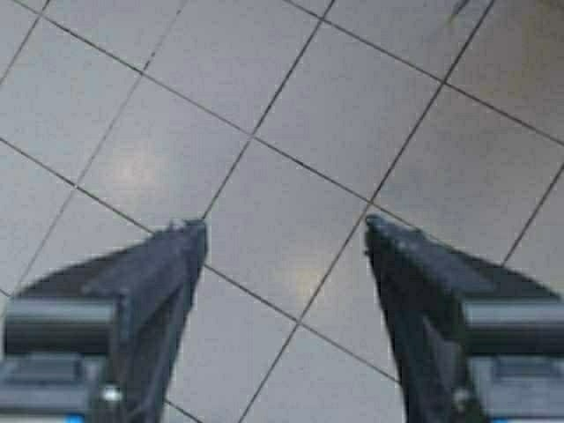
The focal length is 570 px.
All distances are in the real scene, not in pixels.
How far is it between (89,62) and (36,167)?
26.3 centimetres

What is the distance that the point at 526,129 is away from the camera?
3.752ft

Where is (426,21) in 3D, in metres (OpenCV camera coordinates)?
(0.252, -0.369, 1.184)

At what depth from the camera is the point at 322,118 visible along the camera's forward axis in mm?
1192

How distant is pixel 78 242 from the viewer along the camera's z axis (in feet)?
3.808

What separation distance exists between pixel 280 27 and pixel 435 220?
52.8 cm

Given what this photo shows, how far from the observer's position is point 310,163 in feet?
3.904

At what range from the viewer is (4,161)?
1226 mm

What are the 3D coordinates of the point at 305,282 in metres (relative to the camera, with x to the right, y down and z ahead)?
(-0.003, 0.181, 1.197)

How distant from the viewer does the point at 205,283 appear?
1.213m

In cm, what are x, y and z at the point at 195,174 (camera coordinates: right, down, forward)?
(-23.9, -4.9, 121.6)

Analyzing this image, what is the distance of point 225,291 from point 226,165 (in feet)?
0.878

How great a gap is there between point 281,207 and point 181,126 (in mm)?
281

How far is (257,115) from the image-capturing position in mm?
1207

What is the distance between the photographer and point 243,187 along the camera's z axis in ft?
3.947

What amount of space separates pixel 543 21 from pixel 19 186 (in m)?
1.169

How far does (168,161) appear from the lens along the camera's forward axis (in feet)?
4.003

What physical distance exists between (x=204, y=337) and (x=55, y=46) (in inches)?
28.16
